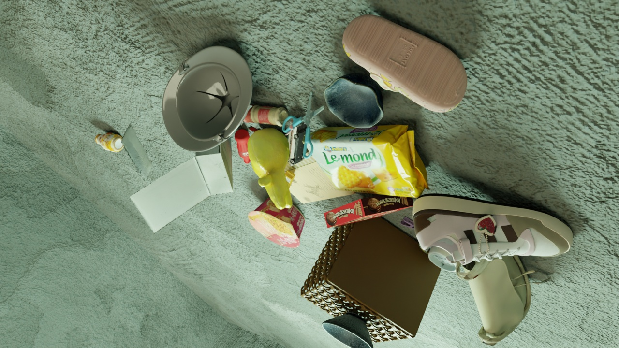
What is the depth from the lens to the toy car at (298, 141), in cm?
97.0
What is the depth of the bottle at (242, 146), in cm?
113.5
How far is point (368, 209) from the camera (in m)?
0.966
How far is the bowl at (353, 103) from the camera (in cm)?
76.8
